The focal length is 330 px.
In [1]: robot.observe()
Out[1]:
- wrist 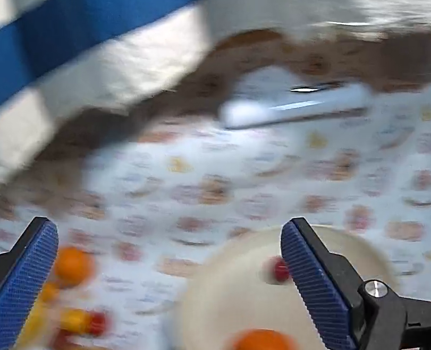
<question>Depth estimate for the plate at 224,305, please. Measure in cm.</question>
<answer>29.5 cm</answer>
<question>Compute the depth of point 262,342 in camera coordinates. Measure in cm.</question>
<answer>21.1 cm</answer>
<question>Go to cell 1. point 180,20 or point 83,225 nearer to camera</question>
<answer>point 180,20</answer>
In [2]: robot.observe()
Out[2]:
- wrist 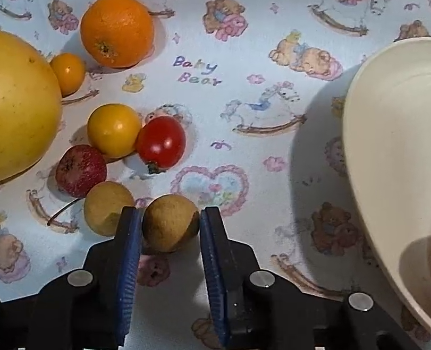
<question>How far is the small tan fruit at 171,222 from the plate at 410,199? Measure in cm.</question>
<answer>11.1 cm</answer>
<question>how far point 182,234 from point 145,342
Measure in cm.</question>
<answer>4.8 cm</answer>
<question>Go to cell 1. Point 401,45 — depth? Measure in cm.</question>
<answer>28.7 cm</answer>
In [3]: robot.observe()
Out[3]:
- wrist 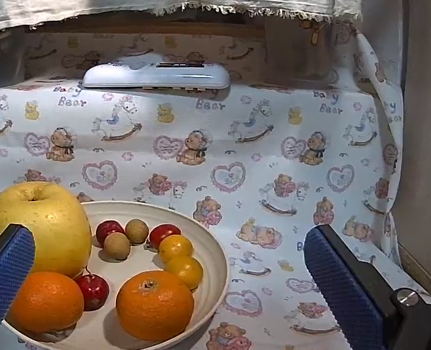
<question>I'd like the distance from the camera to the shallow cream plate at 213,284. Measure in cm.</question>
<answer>25.1 cm</answer>
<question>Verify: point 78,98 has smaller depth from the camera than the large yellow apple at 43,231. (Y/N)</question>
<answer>N</answer>
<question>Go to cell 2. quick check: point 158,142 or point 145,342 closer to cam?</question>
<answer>point 145,342</answer>
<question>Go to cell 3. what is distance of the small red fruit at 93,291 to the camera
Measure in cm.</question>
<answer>21.4 cm</answer>
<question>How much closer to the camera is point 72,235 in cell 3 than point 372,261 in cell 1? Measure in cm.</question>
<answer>7.3 cm</answer>
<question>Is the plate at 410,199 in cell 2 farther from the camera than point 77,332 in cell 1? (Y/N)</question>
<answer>N</answer>
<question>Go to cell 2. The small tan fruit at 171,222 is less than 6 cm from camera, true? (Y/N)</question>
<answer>N</answer>
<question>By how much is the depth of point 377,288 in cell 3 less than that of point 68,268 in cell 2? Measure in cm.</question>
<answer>6.2 cm</answer>
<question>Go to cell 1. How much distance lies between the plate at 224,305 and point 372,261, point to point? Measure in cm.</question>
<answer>14.7 cm</answer>
